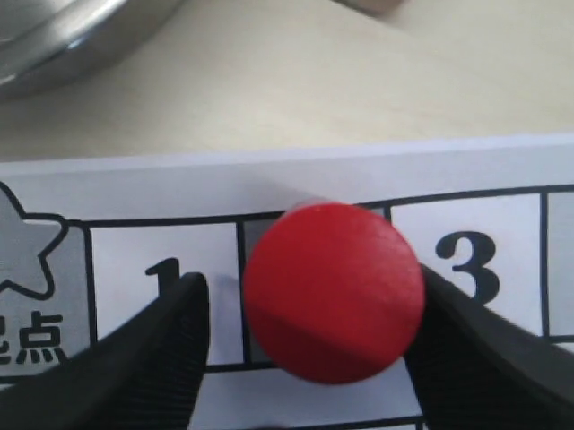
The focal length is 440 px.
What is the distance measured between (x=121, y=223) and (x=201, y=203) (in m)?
0.026

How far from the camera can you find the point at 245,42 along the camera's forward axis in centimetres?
13.9

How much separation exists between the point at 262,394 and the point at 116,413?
0.282 feet

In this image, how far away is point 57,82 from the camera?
0.137m

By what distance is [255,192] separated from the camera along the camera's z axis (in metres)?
0.139

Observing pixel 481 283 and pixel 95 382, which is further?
pixel 481 283

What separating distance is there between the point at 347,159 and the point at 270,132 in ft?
0.084

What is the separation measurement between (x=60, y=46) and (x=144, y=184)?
0.174 feet

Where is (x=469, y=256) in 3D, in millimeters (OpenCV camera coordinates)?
(57, 18, 137)

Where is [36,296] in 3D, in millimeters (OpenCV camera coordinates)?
(-79, 31, 140)

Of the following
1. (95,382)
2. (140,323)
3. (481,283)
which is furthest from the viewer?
(481,283)

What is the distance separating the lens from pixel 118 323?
0.459ft

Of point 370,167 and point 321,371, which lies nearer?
point 321,371

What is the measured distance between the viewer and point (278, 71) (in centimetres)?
13.9

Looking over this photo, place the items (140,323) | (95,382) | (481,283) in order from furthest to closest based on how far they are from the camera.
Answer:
(481,283), (140,323), (95,382)

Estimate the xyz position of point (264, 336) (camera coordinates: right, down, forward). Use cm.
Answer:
(-0.4, 2.6, 8.4)

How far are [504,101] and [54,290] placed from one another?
152 mm

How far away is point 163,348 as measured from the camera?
8.3cm

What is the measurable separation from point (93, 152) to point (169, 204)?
29mm

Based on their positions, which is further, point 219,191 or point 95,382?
point 219,191

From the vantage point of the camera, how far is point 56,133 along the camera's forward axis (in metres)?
0.140

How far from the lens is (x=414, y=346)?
106 mm

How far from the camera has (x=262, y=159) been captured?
0.139 m
